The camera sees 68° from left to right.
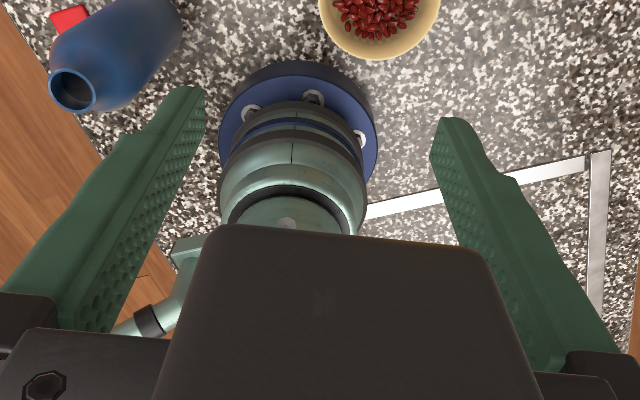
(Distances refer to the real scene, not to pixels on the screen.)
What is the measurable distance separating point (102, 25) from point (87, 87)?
0.065 m

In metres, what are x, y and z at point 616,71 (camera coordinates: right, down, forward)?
(0.319, -0.138, 0.506)

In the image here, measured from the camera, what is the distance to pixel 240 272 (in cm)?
4.5

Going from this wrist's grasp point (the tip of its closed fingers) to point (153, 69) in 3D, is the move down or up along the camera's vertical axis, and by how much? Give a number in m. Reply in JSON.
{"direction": "up", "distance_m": 0.087}

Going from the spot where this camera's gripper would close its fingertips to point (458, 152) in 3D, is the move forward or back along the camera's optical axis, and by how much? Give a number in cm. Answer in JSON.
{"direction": "back", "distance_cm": 2.4}

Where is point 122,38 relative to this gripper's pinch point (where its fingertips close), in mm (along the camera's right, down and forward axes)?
(-153, -98, 198)

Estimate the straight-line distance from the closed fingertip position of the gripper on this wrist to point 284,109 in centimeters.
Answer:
28.8

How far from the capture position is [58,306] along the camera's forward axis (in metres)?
0.079

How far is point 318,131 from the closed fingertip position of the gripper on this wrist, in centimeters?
25.9

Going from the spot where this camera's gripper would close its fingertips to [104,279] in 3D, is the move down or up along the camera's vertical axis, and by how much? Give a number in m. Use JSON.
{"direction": "down", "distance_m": 0.042}

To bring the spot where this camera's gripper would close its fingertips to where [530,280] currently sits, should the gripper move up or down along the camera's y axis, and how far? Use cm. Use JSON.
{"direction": "down", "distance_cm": 4.4}

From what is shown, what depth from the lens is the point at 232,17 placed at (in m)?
0.480

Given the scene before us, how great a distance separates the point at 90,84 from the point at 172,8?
0.173 metres

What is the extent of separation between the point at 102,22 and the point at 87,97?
0.065m

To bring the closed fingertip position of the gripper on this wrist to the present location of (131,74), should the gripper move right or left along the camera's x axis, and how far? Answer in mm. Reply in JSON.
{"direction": "left", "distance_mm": 147}

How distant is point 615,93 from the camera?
0.520 metres

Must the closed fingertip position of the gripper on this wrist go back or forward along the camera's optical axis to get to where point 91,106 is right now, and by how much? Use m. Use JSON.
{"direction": "forward", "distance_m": 0.177}

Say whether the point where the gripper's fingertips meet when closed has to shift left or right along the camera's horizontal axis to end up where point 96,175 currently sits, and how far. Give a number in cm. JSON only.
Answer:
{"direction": "left", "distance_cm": 5.2}

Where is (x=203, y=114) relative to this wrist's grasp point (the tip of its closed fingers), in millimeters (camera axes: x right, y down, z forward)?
(-40, -2, -8)

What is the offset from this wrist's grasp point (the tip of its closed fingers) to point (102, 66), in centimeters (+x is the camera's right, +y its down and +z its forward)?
(-16.1, -7.2, 18.1)
